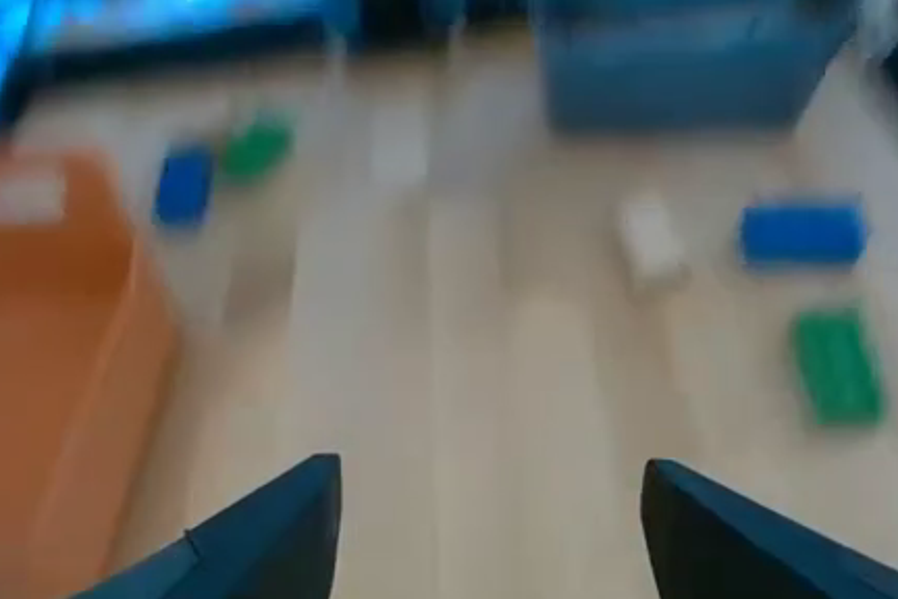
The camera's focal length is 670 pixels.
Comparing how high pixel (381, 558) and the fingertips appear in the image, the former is lower.
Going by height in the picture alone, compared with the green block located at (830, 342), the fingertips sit lower.
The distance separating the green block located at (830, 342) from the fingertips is 31.5 centimeters.
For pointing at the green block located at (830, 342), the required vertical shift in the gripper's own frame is down.
